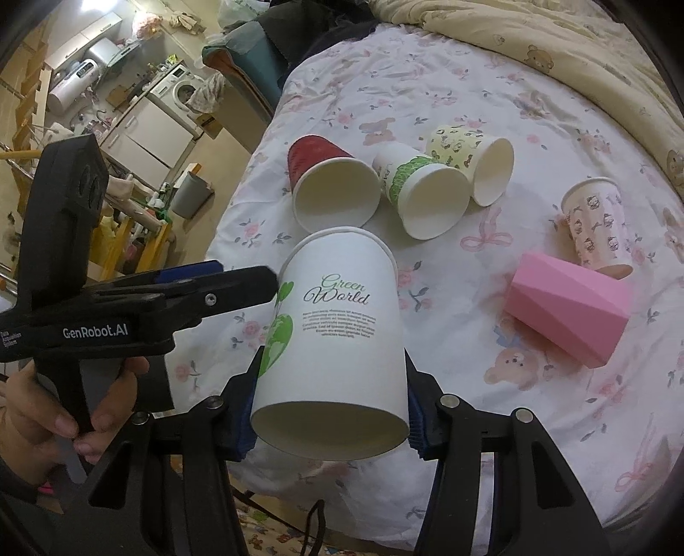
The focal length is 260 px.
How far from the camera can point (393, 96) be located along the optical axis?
33.8 centimetres

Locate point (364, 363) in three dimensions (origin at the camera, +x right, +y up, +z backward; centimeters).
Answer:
(1.0, -2.4, -7.6)

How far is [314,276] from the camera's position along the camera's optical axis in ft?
0.338

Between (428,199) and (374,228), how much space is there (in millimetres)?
75

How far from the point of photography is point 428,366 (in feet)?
0.624

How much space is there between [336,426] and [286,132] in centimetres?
43.1

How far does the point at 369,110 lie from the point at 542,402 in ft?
1.401

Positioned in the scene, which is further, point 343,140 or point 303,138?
point 343,140

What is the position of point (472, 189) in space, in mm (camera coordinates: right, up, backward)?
(120, 81, -191)

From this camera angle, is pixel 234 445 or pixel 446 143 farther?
pixel 446 143

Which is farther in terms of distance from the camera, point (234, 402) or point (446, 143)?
point (446, 143)

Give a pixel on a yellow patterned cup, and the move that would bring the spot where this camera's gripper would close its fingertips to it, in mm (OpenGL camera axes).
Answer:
(475, 158), offset (118, 141, -47)

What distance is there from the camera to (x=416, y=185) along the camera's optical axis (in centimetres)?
18.1

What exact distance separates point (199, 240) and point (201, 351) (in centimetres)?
122.2

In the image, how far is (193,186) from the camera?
4.347 ft

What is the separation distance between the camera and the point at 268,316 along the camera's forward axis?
0.265 meters

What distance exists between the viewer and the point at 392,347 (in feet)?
0.284

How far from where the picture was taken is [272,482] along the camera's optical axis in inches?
7.47
